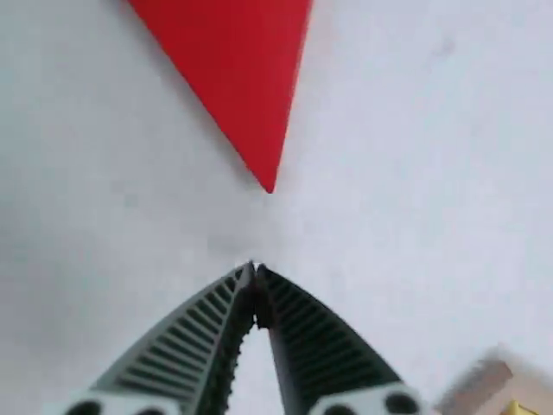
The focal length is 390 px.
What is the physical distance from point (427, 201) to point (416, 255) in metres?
0.020

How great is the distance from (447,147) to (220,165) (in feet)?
0.248

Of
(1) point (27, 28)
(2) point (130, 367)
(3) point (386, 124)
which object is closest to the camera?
(2) point (130, 367)

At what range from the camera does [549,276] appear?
0.151 m

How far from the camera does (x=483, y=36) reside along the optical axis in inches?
4.67

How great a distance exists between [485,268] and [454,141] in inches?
2.03

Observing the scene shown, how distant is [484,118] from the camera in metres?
0.128

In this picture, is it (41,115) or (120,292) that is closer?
(41,115)

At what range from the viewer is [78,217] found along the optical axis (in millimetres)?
127

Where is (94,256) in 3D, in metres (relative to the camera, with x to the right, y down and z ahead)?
(-0.061, 0.017, 0.132)

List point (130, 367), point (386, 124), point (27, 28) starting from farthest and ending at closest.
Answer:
point (386, 124) → point (27, 28) → point (130, 367)

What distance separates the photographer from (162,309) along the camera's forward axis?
0.457ft

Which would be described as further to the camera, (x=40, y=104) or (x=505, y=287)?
(x=505, y=287)

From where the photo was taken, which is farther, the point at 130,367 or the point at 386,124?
the point at 386,124

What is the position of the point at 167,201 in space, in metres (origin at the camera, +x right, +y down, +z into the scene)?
(-0.036, -0.002, 0.128)

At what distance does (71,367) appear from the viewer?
0.473 ft

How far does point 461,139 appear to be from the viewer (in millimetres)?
131

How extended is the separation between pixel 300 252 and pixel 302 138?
0.132 feet

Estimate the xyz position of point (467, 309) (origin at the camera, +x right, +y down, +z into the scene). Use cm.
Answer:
(7.4, 4.0, 15.2)

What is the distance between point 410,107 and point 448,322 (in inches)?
3.35

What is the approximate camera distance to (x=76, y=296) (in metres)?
0.136

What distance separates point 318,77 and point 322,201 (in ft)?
0.132

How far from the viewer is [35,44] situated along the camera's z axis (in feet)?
0.354
